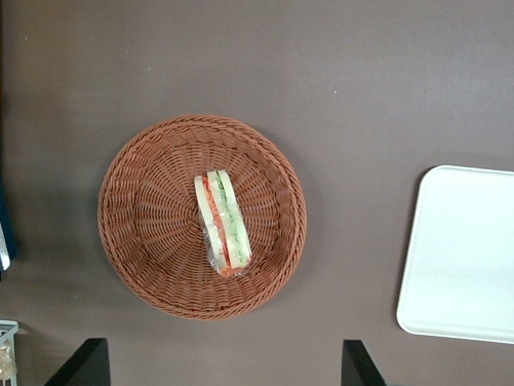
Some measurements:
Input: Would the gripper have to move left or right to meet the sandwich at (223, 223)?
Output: Left
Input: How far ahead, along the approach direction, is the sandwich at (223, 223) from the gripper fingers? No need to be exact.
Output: 35 cm
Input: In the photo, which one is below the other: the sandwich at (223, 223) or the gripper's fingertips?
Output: The gripper's fingertips
